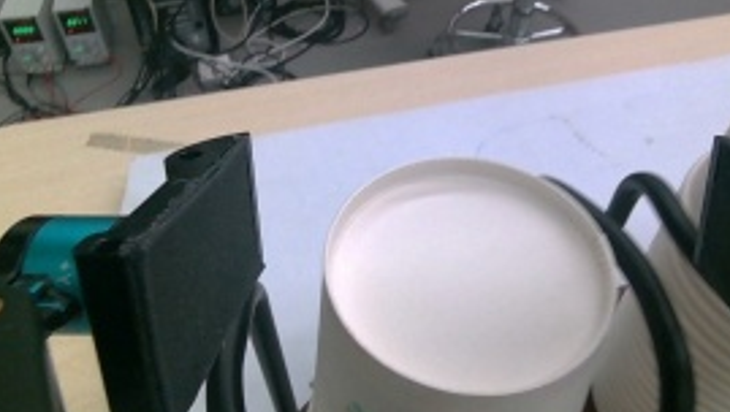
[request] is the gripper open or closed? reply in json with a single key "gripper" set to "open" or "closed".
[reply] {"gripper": "open"}
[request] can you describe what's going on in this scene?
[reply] an upside-down white paper cup sits in front of the camera, with black gripper parts to the left and right and a ridged, pale cup-like object partly visible on the right. they're over a light wooden table with a pale sheet on it. behind the table there's a grey floor with tangled cables, two boxes with green digital displays and the base of a chair.
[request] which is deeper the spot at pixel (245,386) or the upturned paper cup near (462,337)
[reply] The spot at pixel (245,386).
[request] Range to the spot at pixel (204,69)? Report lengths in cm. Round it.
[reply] Approximately 138 cm.
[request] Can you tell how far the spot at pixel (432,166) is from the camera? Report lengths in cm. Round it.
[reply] Approximately 12 cm.
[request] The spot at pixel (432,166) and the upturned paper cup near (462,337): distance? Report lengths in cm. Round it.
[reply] Approximately 4 cm.
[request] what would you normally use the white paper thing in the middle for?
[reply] holding drinks
